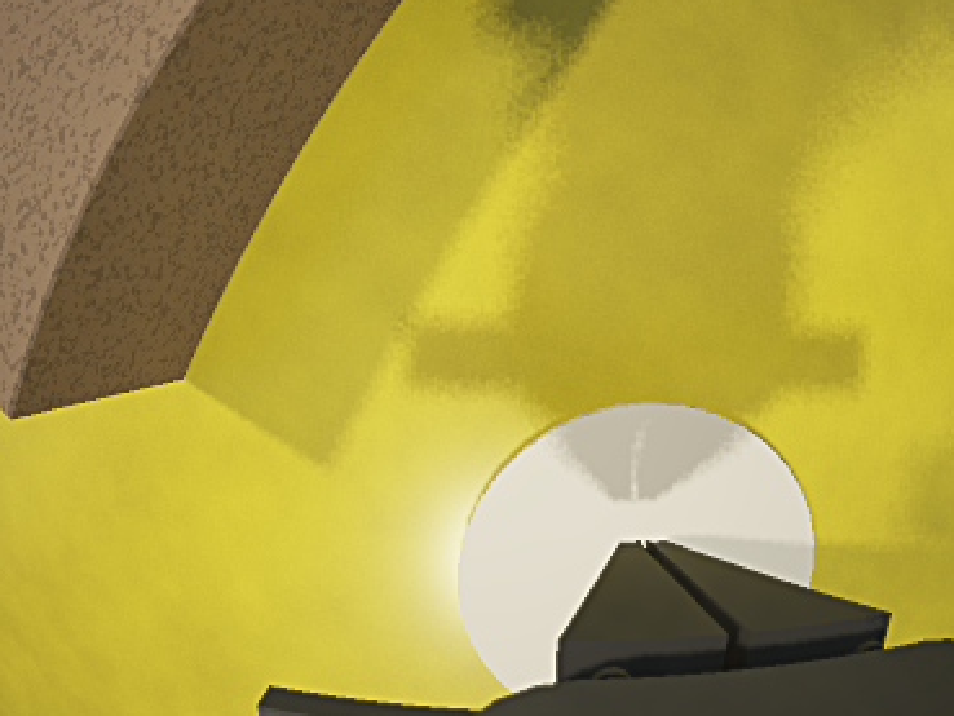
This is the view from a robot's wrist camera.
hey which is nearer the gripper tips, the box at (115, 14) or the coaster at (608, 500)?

coaster

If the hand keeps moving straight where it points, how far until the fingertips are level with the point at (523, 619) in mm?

21

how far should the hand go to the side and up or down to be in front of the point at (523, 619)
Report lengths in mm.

left: 29 / down: 29

